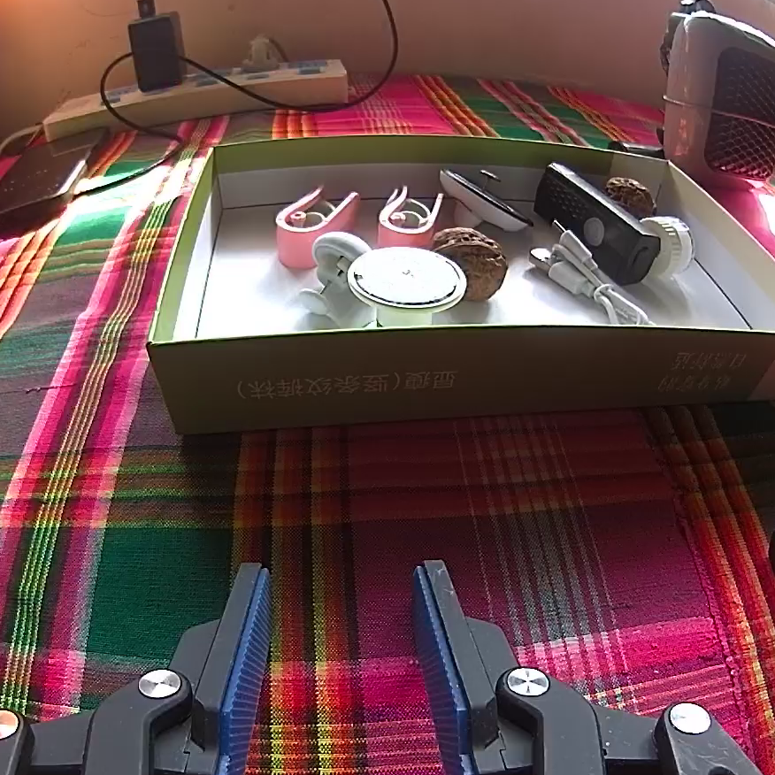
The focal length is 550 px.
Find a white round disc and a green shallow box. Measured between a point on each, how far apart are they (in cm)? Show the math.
White round disc: at (407, 280), depth ~ 14.9 cm
Green shallow box: at (482, 380), depth ~ 14.6 cm
Gap in the image plane ~ 3.5 cm
Depth gap = 14.9 - 14.6 = 0.3 cm
Total distance = sqrt(gap in the image plane**2 + depth gap**2) = sqrt(3.5**2 + 0.3**2) = 3.5 cm
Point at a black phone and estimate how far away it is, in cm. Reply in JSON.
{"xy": [35, 186], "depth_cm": 27.1}
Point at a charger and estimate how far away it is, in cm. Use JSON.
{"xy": [156, 52], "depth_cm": 34.0}
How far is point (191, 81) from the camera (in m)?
0.37
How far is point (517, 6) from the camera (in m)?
0.39
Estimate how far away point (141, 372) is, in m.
0.18
